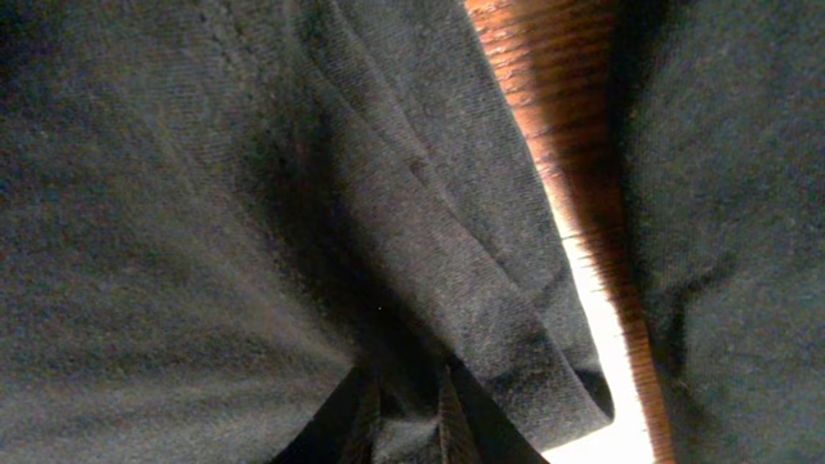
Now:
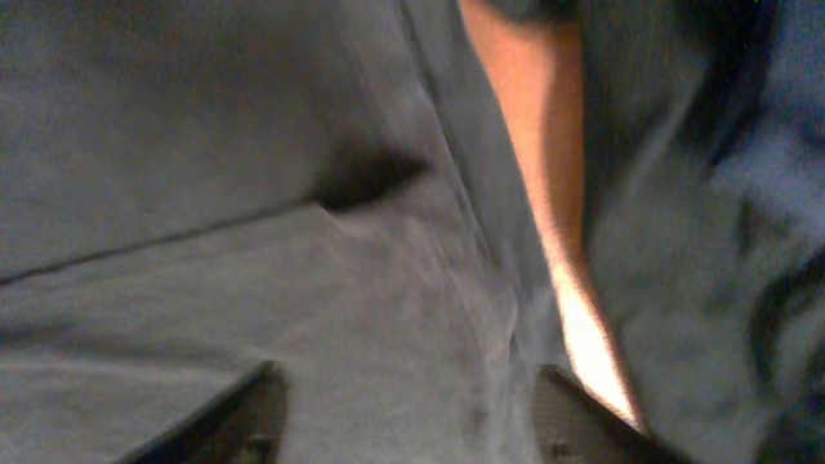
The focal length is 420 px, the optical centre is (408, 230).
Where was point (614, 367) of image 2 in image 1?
[636, 380]
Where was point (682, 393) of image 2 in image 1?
[799, 436]
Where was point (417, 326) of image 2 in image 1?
[251, 325]
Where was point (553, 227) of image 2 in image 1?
[531, 95]
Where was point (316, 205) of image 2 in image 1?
out of view
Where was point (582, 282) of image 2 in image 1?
[585, 217]
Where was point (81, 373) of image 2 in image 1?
out of view
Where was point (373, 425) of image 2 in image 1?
out of view
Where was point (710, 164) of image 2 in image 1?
out of view
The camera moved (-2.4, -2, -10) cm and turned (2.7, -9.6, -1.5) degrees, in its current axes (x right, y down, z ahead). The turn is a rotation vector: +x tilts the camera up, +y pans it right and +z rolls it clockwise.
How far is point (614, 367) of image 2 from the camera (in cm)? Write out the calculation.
In image 1: (636, 380)
Lens distortion: small
With the camera's turn undone = (636, 380) rotated by (-2.7, 9.6, 1.5) degrees = (738, 430)
Shift in x = 738 − 614 = 124 px
Pixels from centre = 738 − 408 = 330 px
Depth = (focal length × move right − pixels from centre × move ahead) ÷ shift = (420 × (-2.4) − 330 × (-10)) ÷ 124 = (-1008 − (-3300)) ÷ 124 = 2292 ÷ 124 = 18.5 cm
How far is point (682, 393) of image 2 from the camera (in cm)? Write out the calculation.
In image 1: (799, 436)
Lens distortion: small
With the camera's turn undone = (799, 436) rotated by (-2.7, 9.6, 1.5) degrees = (964, 521)
Shift in x = 964 − 682 = 282 px
Pixels from centre = 964 − 408 = 556 px
Depth = (focal length × move right − pixels from centre × move ahead) ÷ shift = (420 × (-2.4) − 556 × (-10)) ÷ 282 = (-1008 − (-5560)) ÷ 282 = 4552 ÷ 282 = 16.1 cm
